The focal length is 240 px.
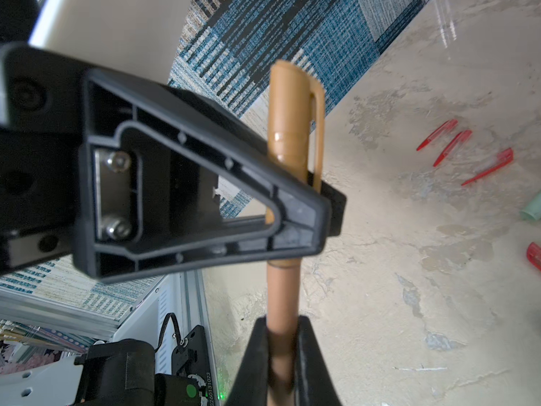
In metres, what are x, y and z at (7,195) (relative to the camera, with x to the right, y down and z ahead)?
(-0.074, -0.002, 0.072)

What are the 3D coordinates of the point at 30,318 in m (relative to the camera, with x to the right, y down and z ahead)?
(-0.479, 0.216, 0.517)

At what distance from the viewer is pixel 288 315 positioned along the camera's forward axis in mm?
87

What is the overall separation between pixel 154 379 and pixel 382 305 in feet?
0.86

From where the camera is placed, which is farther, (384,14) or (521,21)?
(384,14)

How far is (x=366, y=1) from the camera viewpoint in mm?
468

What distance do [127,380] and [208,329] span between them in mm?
148

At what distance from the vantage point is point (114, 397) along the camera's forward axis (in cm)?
24.4

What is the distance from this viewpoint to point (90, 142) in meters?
0.08

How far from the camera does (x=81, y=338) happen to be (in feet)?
1.97

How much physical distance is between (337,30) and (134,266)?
0.55 metres

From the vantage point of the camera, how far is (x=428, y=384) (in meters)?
0.19

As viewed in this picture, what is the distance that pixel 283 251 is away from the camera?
73mm

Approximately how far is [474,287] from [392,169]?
15.6 cm

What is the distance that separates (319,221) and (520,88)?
0.34 metres

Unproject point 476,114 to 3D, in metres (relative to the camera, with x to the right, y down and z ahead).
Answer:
(0.241, -0.097, 0.271)

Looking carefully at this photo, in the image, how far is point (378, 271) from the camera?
0.858 feet

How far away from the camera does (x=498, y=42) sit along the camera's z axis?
0.30 meters

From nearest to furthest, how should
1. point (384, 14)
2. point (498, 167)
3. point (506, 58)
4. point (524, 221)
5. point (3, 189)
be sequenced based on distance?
point (3, 189), point (524, 221), point (498, 167), point (506, 58), point (384, 14)

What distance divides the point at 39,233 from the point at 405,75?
0.47 metres

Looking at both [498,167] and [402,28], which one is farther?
[402,28]

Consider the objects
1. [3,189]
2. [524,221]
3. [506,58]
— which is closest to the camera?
[3,189]

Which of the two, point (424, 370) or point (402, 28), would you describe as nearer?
point (424, 370)
